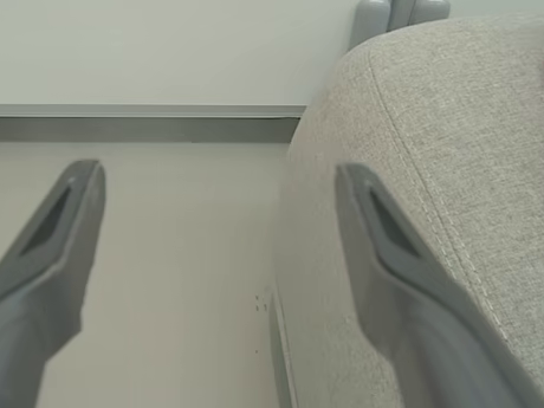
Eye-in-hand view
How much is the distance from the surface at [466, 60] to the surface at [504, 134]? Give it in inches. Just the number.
2.8
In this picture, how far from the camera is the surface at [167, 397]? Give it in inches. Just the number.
20.2
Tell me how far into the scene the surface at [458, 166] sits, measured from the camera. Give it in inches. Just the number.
11.7
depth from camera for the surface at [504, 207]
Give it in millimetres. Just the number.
274
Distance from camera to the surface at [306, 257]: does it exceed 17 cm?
Yes.
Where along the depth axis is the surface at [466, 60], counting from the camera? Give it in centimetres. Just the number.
35.4
